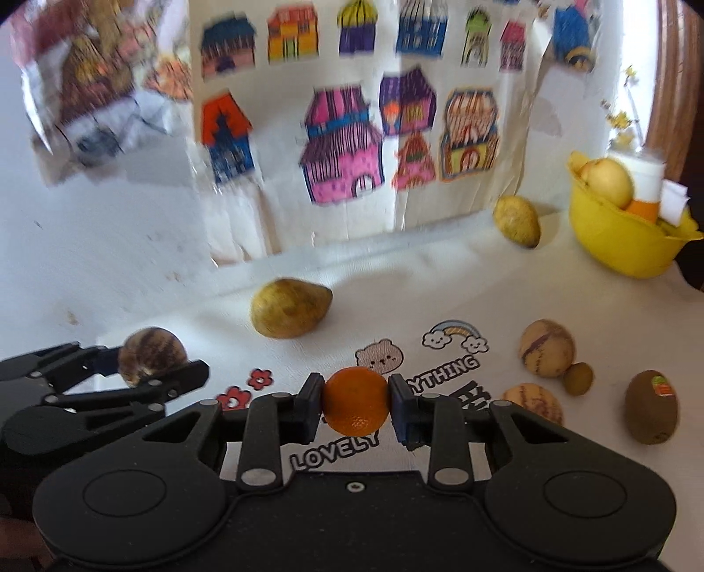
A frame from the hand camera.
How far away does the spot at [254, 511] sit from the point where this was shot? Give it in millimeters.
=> The depth is 47 millimeters.
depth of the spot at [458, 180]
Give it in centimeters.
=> 33.4 centimeters or so.
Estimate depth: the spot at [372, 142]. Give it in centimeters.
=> Looks like 27.8 centimeters.
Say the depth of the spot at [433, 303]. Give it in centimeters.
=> 31.5 centimeters or so.
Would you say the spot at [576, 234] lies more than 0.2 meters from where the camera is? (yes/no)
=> yes
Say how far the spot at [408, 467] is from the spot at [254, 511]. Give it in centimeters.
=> It comes to 18.3 centimeters.
